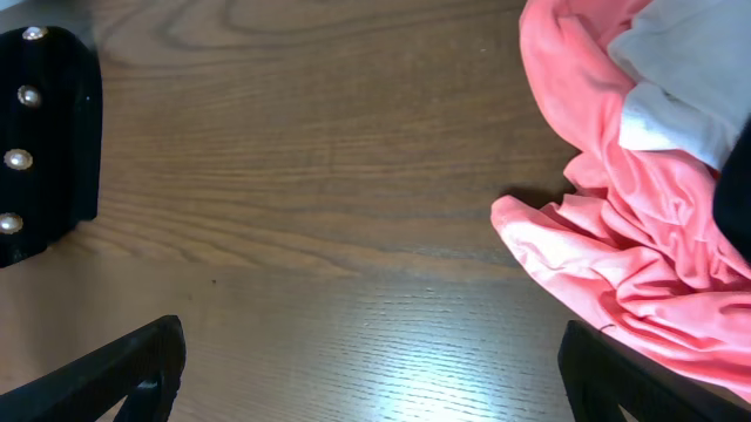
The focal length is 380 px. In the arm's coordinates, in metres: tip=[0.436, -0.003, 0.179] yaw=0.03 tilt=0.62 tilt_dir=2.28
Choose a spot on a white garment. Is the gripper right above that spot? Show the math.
White garment: pixel (682, 52)
Spot straight below the gripper: (483, 269)
Error right in the image ≈ 0.105 m
Error up in the image ≈ 0.118 m
Image right, in the arm's axes = (cos(yaw), sin(yaw)) = (cos(0.03), sin(0.03)) = (1.000, 0.030)
Image up, in the arm's axes = (-sin(yaw), cos(yaw)) = (-0.030, 1.000)
Move = error right × image right + error up × image up = 0.105 × (1.000, 0.030) + 0.118 × (-0.030, 1.000) = (0.101, 0.121) m
Goal = tip + move = (0.436, -0.003) + (0.101, 0.121) = (0.537, 0.118) m
Distance to move = √(0.101² + 0.121²) = 0.158 m
Lined up (within 0.02 m)? 0.158 ≥ 0.02, so no
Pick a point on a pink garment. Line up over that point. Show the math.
Pink garment: pixel (624, 250)
Spot straight below the gripper: (483, 269)
Error right in the image ≈ 0.082 m
Error up in the image ≈ 0.017 m
Image right, in the arm's axes = (cos(yaw), sin(yaw)) = (cos(0.03), sin(0.03)) = (1.000, 0.030)
Image up, in the arm's axes = (-sin(yaw), cos(yaw)) = (-0.030, 1.000)
Move = error right × image right + error up × image up = 0.082 × (1.000, 0.030) + 0.017 × (-0.030, 1.000) = (0.081, 0.019) m
Goal = tip + move = (0.436, -0.003) + (0.081, 0.019) = (0.517, 0.016) m
Distance to move = √(0.081² + 0.019²) = 0.083 m
Lined up to begin with (within 0.02 m)? 0.083 ≥ 0.02, so no
